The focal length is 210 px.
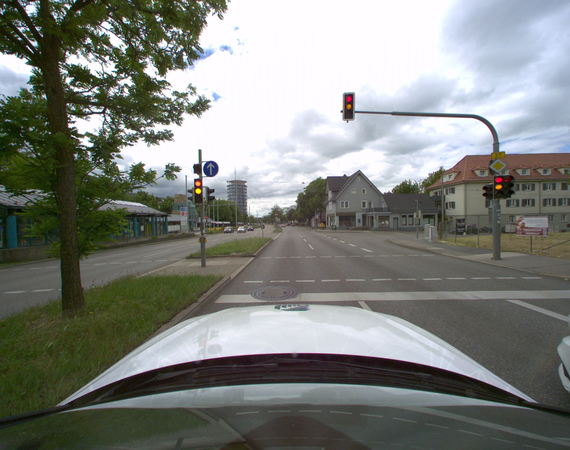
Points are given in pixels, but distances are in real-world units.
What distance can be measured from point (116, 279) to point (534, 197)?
199 ft

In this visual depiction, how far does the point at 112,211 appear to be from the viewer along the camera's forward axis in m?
3.57

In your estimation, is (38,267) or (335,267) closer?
(335,267)

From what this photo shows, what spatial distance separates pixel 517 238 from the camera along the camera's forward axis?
13.7 m

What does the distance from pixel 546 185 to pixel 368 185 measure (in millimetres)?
31680

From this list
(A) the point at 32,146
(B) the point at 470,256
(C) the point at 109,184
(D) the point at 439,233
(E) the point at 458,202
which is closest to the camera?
(A) the point at 32,146

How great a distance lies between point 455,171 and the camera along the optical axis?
4218 cm

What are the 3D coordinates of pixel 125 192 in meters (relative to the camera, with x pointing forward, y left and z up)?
(3.61, 2.76, 0.52)

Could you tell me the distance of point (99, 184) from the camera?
359cm

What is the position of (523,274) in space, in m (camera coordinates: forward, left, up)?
(6.28, -6.90, -1.47)

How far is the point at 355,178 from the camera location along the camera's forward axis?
143ft

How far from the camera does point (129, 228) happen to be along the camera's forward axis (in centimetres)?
375

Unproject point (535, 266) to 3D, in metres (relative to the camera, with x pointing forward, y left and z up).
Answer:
(6.97, -8.05, -1.39)

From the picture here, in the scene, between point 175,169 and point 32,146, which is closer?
point 32,146

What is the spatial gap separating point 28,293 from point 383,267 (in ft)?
33.1

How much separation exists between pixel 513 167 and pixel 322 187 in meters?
38.1

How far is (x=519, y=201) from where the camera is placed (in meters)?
39.4

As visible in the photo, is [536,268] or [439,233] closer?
[536,268]

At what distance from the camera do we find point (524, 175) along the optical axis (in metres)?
39.6

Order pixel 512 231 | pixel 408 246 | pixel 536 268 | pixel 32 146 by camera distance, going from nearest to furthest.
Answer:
1. pixel 32 146
2. pixel 536 268
3. pixel 512 231
4. pixel 408 246

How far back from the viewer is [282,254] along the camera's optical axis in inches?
431

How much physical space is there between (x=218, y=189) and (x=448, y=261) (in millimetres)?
9265

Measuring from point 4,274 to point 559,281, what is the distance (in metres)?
18.6
